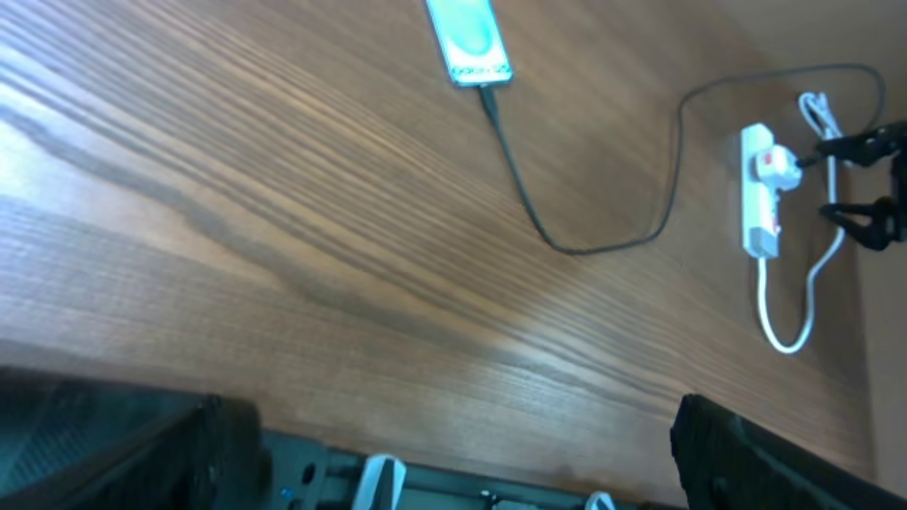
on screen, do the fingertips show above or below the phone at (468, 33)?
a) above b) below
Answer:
b) below
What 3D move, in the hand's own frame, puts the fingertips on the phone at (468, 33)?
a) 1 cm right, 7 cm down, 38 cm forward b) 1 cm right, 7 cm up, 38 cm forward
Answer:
b) 1 cm right, 7 cm up, 38 cm forward
